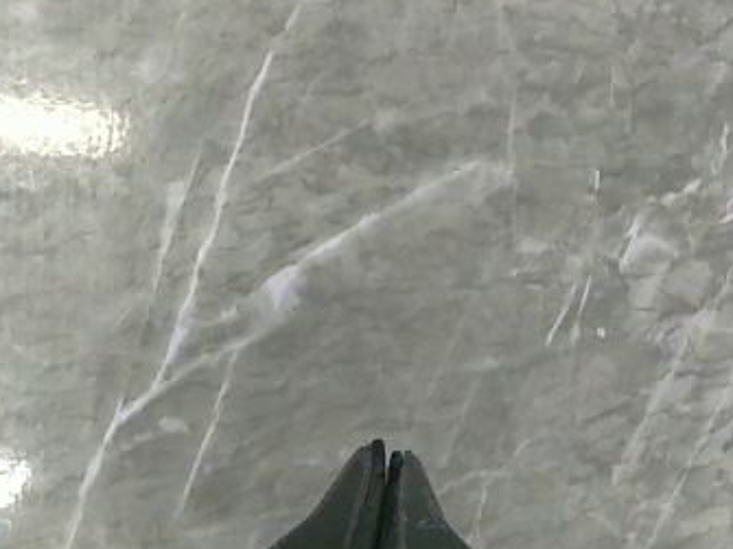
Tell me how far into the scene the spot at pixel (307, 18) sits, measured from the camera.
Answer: About 28.4 centimetres.
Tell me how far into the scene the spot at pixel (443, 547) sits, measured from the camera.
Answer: About 9.5 centimetres.
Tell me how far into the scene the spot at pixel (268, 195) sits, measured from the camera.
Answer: About 28.3 centimetres.
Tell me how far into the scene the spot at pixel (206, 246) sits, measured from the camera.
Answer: About 27.9 centimetres.
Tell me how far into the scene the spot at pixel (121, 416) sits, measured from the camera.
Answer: About 27.4 centimetres.
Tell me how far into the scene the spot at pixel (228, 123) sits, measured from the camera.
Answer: About 27.9 centimetres.
